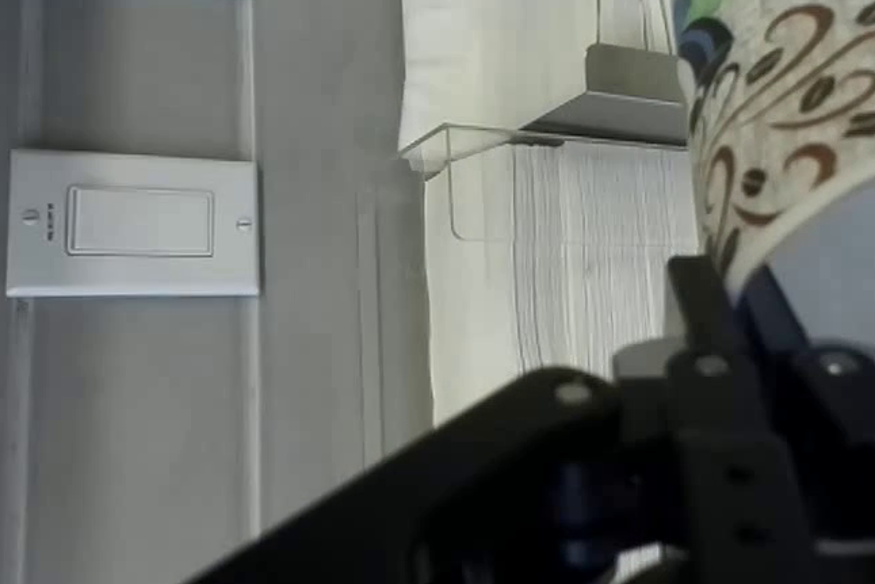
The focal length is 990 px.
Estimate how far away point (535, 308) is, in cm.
46.4
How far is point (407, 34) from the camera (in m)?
0.578
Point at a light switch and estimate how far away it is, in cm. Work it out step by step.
Position in the image: (125, 221)
Endpoints: (139, 254), (141, 188)
Apparent span = √((141 − 139)² + (254 − 188)²) = 66 px
True span ≈ 3.4 cm
Distance = focal length × true span / apparent span = 990 × 3.4 / 66 = 51.0 cm
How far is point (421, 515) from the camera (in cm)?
9.8
